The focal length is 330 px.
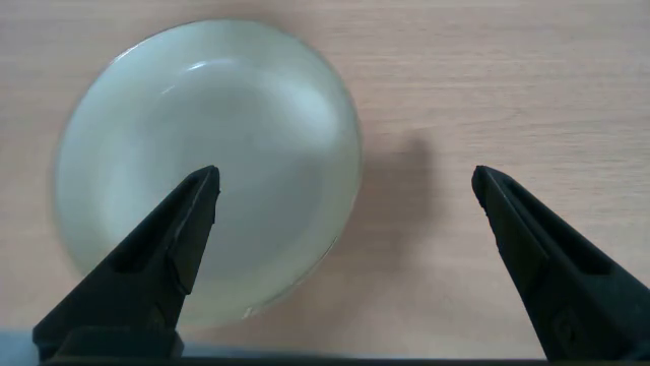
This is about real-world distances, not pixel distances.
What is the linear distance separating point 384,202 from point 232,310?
0.089 metres

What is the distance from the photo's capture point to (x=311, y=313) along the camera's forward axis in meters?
0.152

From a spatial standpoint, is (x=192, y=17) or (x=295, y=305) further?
(x=192, y=17)

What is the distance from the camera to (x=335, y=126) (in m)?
0.180

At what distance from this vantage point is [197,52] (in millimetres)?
192

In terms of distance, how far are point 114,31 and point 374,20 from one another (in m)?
0.165

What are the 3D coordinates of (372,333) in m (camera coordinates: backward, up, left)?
(-0.148, -0.068, -0.021)

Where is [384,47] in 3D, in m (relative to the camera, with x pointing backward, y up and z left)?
(-0.196, 0.080, -0.035)

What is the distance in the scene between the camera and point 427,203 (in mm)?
165

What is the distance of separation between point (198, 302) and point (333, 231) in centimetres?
7.2

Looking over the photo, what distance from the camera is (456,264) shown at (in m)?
0.155

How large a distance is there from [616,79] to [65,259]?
305 millimetres

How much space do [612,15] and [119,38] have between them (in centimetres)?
30.0

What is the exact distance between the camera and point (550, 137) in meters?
0.173

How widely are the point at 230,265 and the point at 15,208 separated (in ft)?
0.402

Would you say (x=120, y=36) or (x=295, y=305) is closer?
(x=295, y=305)

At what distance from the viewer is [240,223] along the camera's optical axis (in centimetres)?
16.7

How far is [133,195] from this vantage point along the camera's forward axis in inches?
6.84

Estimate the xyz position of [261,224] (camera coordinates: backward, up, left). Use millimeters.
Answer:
(-166, -21, 31)

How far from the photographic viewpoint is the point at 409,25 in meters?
0.200
